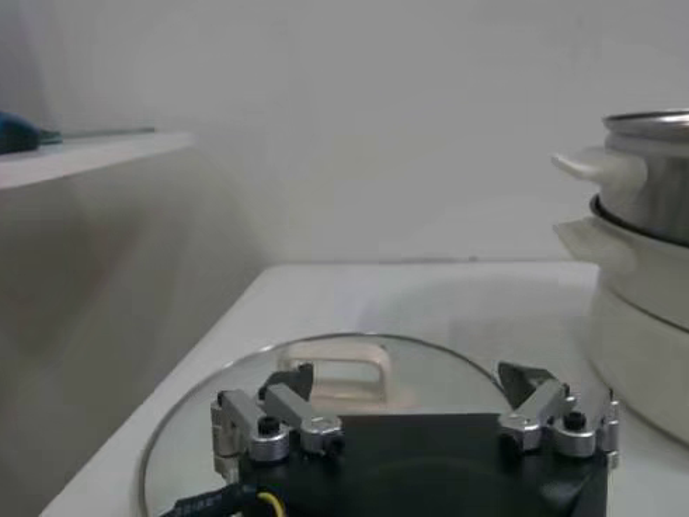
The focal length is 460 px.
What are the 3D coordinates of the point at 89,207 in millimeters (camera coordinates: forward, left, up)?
(767, 404, 81)

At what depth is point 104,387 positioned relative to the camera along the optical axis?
89.2cm

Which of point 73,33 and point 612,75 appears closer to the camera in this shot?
point 612,75

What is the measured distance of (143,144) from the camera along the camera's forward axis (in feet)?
1.67

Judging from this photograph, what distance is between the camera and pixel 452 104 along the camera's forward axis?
2.048 feet

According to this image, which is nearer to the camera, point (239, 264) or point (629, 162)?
point (629, 162)

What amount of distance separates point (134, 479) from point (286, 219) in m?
0.45

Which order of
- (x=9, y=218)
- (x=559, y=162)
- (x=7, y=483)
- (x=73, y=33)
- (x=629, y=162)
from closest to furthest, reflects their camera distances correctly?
(x=629, y=162)
(x=559, y=162)
(x=73, y=33)
(x=9, y=218)
(x=7, y=483)

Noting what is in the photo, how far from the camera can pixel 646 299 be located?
30.2cm

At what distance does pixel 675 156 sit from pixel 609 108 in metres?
0.39

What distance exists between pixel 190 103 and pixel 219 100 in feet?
0.15

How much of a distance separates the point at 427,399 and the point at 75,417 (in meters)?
0.83

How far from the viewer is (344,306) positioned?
0.58m

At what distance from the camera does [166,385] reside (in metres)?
0.45

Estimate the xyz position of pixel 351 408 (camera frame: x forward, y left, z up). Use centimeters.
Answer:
(34.2, -0.6, -11.1)

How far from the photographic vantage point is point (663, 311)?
0.957 feet

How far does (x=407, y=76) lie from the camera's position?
622mm

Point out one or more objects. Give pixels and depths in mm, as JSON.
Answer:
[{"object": "cover", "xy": [338, 387], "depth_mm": 365}]
